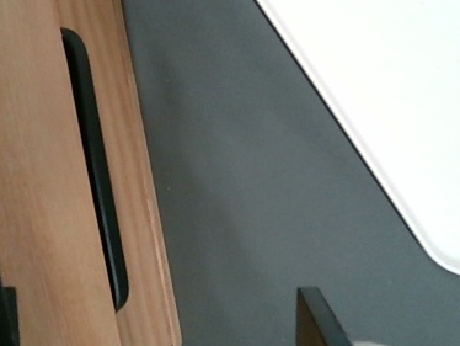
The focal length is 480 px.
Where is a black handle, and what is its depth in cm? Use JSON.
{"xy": [81, 78], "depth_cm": 26.1}
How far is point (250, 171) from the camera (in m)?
0.366
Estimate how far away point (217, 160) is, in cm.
37.4
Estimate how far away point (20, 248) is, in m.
0.175
